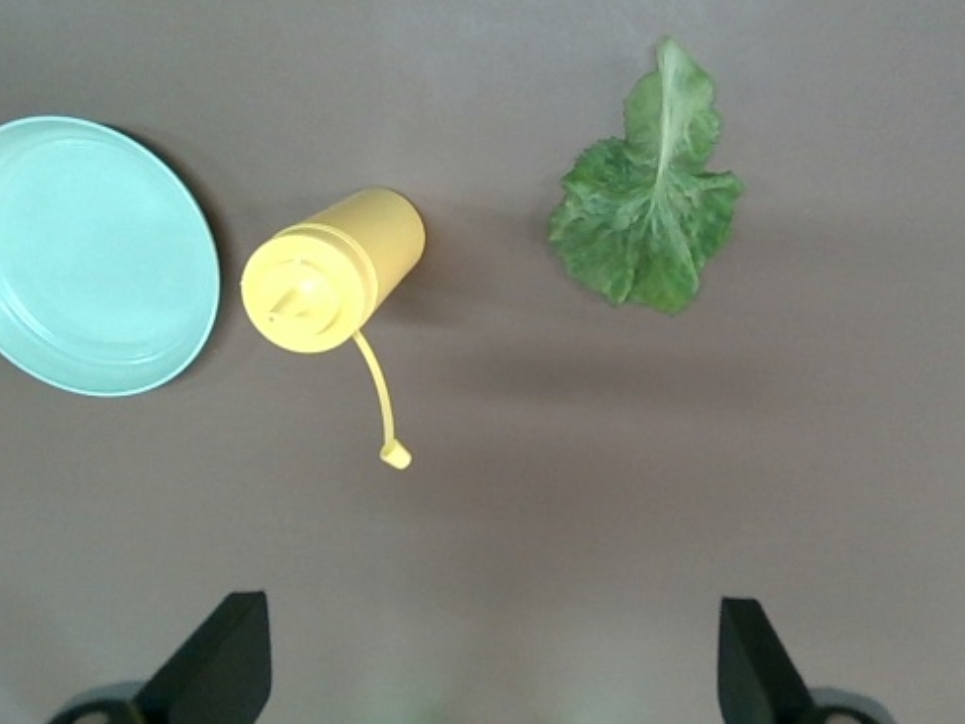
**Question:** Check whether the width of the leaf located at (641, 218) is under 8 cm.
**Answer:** no

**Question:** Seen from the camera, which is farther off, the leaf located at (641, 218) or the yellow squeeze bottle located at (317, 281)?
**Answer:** the leaf

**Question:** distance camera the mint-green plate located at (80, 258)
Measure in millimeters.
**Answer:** 547 mm

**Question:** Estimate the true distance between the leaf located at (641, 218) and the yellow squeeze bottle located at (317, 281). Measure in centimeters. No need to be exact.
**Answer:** 23 cm

